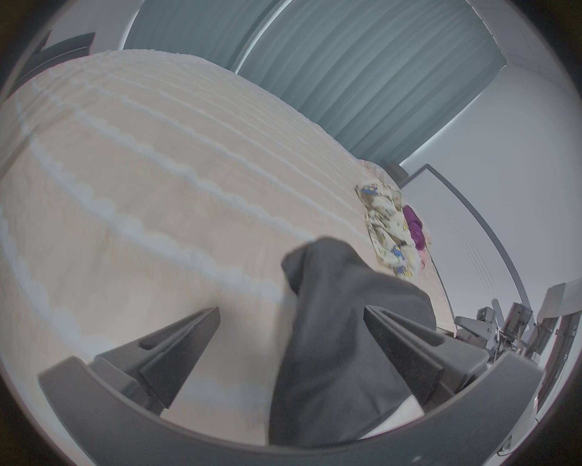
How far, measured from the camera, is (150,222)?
87 mm

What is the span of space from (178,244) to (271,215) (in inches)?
3.79

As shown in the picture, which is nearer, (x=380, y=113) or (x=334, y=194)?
(x=334, y=194)

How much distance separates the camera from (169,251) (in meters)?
0.09

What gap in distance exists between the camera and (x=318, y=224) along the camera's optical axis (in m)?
0.21

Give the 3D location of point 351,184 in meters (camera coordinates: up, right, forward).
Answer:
(0.156, 0.195, 0.469)

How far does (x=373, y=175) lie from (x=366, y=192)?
2.494ft

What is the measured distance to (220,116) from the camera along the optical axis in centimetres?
22.9

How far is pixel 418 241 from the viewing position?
0.36 metres

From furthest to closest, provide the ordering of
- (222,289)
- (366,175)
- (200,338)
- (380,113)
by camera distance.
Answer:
(380,113)
(366,175)
(222,289)
(200,338)

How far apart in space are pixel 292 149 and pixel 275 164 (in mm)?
123

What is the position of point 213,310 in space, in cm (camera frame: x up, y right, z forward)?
(-4.5, -4.5, 8.0)

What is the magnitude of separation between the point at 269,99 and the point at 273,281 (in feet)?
2.74

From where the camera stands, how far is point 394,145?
1.27 metres

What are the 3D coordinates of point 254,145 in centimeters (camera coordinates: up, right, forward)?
(14.3, -5.9, 23.4)

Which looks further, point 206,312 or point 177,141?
point 177,141

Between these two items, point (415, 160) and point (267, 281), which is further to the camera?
point (415, 160)

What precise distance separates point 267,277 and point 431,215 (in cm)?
128.4

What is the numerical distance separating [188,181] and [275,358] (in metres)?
0.16

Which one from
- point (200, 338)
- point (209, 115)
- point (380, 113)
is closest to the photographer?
point (200, 338)

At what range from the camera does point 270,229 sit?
0.16 meters

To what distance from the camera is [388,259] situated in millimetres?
270

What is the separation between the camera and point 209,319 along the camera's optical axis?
0.07 m
